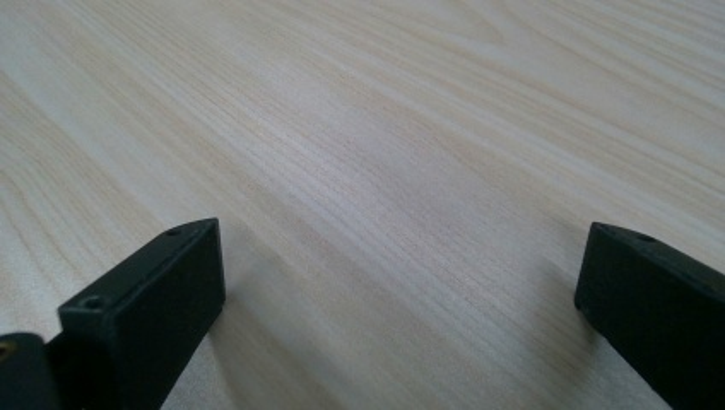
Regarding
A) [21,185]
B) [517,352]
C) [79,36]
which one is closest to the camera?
[517,352]

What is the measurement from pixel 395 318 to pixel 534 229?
4.9 cm

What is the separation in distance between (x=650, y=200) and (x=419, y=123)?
0.245 ft

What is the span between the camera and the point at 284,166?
11.8cm

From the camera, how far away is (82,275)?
0.337 ft

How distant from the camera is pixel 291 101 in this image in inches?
5.09

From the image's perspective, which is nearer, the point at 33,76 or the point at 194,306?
the point at 194,306

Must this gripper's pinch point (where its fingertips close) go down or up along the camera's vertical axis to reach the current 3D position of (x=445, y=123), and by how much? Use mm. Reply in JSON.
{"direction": "up", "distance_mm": 34}

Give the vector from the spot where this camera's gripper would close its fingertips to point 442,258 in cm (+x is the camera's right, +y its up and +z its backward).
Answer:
(1.4, -0.9, 0.7)

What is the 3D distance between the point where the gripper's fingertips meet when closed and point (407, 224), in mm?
6

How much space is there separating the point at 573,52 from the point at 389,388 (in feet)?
0.446

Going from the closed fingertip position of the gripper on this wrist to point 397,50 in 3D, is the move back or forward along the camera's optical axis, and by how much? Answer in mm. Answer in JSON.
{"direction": "forward", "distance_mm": 27}

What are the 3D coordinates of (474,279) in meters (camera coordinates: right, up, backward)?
(0.031, -0.021, -0.103)

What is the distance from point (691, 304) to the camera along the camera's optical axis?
5.9cm

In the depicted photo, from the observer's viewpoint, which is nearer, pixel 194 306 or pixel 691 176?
pixel 194 306

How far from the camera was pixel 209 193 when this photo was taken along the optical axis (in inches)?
4.48

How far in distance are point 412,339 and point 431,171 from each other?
5.1 cm

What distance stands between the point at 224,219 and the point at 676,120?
0.153 meters

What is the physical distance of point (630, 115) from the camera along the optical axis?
127 mm

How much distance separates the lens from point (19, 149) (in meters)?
0.121

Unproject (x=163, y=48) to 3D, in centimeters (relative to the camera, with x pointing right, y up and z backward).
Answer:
(-7.6, 5.9, -14.0)

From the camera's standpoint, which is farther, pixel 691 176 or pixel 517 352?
pixel 691 176

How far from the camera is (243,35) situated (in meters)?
0.144

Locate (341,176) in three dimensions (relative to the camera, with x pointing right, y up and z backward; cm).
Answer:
(-0.6, 0.9, -11.6)

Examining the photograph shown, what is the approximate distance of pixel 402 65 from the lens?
136 millimetres

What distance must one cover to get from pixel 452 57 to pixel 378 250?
0.081 meters

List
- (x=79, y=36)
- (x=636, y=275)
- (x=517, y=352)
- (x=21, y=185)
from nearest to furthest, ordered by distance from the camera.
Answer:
(x=636, y=275) < (x=517, y=352) < (x=21, y=185) < (x=79, y=36)
